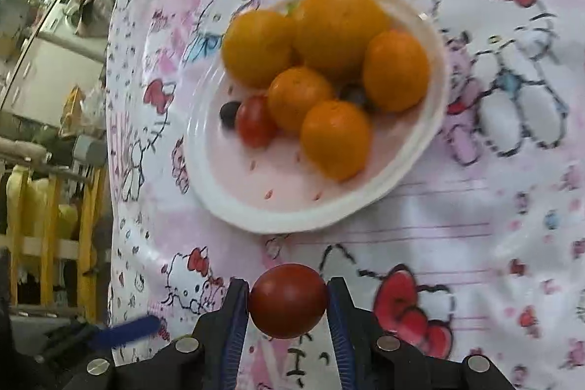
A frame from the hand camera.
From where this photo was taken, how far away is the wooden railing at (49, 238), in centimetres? Somewhere near 120.5 cm.
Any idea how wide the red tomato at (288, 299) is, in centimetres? About 3.3 cm.
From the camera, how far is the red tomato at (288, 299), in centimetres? Looks like 11.4 cm.
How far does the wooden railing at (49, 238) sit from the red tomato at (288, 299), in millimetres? Around 1641 mm.
